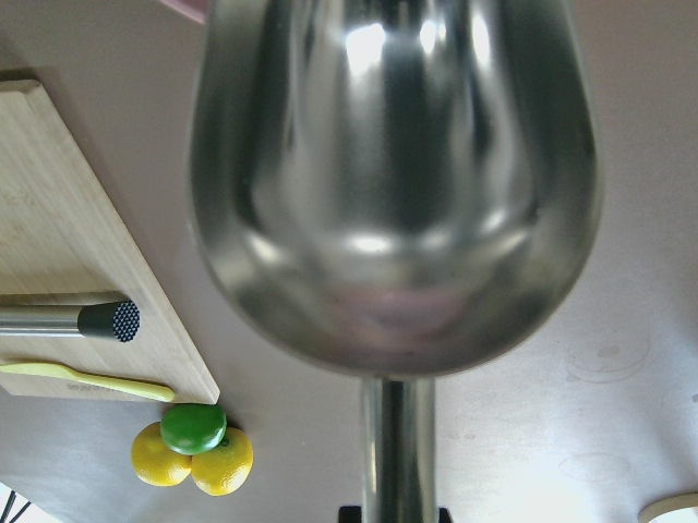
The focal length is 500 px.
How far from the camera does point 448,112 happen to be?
126 mm

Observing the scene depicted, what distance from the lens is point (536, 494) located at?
58.4 cm

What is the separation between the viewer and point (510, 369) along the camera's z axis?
422 mm

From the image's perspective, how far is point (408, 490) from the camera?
10.4 cm

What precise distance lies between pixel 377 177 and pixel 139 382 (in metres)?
0.440

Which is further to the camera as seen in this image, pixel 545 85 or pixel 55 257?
pixel 55 257

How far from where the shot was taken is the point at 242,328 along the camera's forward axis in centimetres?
42.8

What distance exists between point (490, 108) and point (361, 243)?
54mm

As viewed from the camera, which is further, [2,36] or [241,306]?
[2,36]

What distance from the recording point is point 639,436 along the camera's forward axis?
0.470 metres

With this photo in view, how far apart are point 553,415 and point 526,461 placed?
98 millimetres

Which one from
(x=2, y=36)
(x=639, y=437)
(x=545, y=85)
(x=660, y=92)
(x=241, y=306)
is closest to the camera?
(x=241, y=306)

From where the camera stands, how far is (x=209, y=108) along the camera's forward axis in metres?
0.118

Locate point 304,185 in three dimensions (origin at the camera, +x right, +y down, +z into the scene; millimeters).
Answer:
(-10, -16, 112)

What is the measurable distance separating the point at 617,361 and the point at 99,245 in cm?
39.9

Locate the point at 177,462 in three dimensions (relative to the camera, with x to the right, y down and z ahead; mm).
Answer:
(-183, 215, 533)

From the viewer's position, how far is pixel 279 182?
0.114 metres

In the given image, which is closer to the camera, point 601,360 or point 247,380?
point 601,360

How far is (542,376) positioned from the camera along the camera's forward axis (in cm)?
42.4

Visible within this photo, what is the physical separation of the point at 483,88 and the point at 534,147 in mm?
21

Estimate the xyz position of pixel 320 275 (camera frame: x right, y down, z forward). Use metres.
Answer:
(-0.007, 0.003, 0.111)

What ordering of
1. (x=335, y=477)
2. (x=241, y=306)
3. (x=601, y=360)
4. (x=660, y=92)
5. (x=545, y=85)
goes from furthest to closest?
(x=335, y=477), (x=601, y=360), (x=660, y=92), (x=545, y=85), (x=241, y=306)

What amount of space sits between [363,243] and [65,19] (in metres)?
0.243
